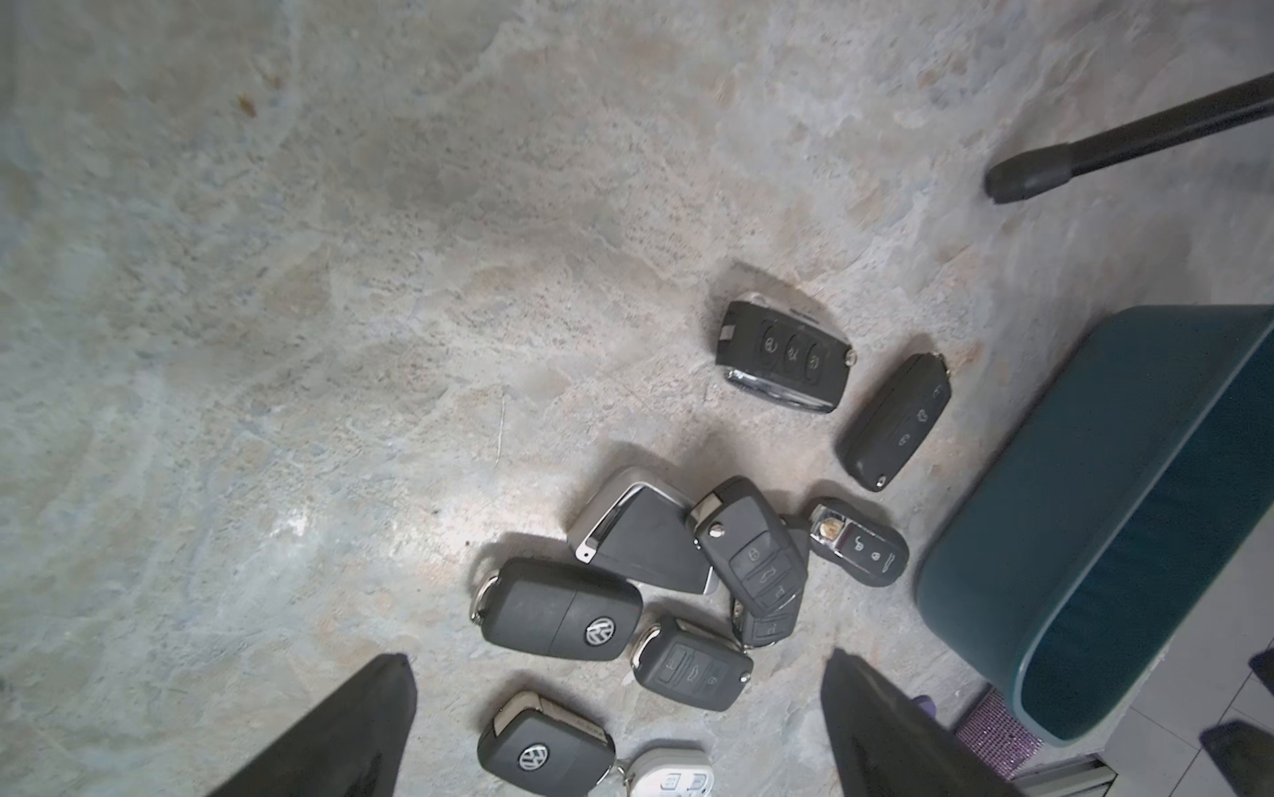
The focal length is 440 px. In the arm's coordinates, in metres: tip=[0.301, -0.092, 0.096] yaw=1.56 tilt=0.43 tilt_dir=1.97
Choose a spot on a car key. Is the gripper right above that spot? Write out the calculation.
Car key: pixel (555, 610)
Spot straight below the gripper: (535, 494)
Error right in the picture ≈ 0.002 m
Error up in the picture ≈ -0.039 m
Picture right, in the arm's axes = (cos(yaw), sin(yaw)) = (cos(1.56), sin(1.56)) = (0.011, 1.000)
Picture up, in the arm's axes = (-sin(yaw), cos(yaw)) = (-1.000, 0.011)
Move = error right × picture right + error up × picture up = 0.002 × (0.011, 1.000) + (-0.039) × (-1.000, 0.011) = (0.039, 0.002) m
Goal = tip + move = (0.301, -0.092) + (0.039, 0.002) = (0.340, -0.090) m
Distance to move = √(0.039² + 0.002²) = 0.039 m
Lined up (within 0.02 m)? 0.039 ≥ 0.02, so no
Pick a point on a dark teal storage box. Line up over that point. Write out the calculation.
Dark teal storage box: pixel (1108, 516)
Spot straight below the gripper: (535, 494)
Error right in the picture ≈ 0.257 m
Error up in the picture ≈ -0.030 m
Picture right, in the arm's axes = (cos(yaw), sin(yaw)) = (cos(1.56), sin(1.56)) = (0.011, 1.000)
Picture up, in the arm's axes = (-sin(yaw), cos(yaw)) = (-1.000, 0.011)
Move = error right × picture right + error up × picture up = 0.257 × (0.011, 1.000) + (-0.030) × (-1.000, 0.011) = (0.033, 0.257) m
Goal = tip + move = (0.301, -0.092) + (0.033, 0.257) = (0.334, 0.165) m
Distance to move = √(0.033² + 0.257²) = 0.259 m
Lined up before the move (within 0.02 m)? 0.259 ≥ 0.02, so no
